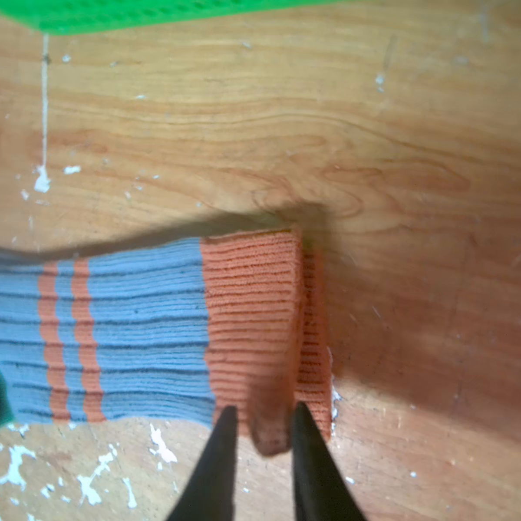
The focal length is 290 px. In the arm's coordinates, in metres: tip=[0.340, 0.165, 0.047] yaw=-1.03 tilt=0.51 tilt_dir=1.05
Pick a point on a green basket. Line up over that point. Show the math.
Green basket: at (70, 17)
Where the gripper would land: (275, 404)
Gap right in the picture ≈ -0.095 m
Gap up in the picture ≈ 0.147 m
Picture right, in the arm's axes = (cos(yaw), sin(yaw)) = (cos(-1.03), sin(-1.03)) = (0.515, -0.857)
Picture up, in the arm's axes = (-sin(yaw), cos(yaw)) = (0.857, 0.515)
Move = gap right × picture right + gap up × picture up = -0.095 × (0.515, -0.857) + 0.147 × (0.857, 0.515) = (0.077, 0.157) m
New position = tip + move = (0.340, 0.165) + (0.077, 0.157) = (0.417, 0.322) m
Length of the move = √(0.077² + 0.157²) = 0.175 m
Lined up already (within 0.02 m)? 0.175 ≥ 0.02, so no
